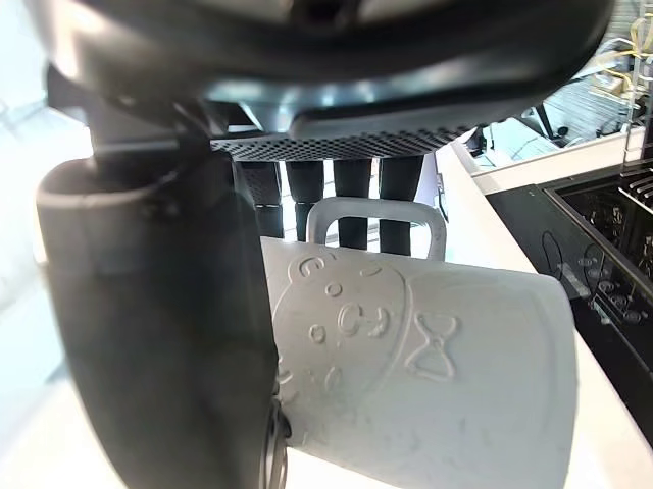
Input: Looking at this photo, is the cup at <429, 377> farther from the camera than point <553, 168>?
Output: no
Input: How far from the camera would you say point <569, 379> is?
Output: about 6.7 centimeters
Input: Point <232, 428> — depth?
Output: about 5.6 centimeters
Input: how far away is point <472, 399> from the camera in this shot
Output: about 6.7 centimeters
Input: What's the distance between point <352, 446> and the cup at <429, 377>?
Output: about 2.3 centimeters
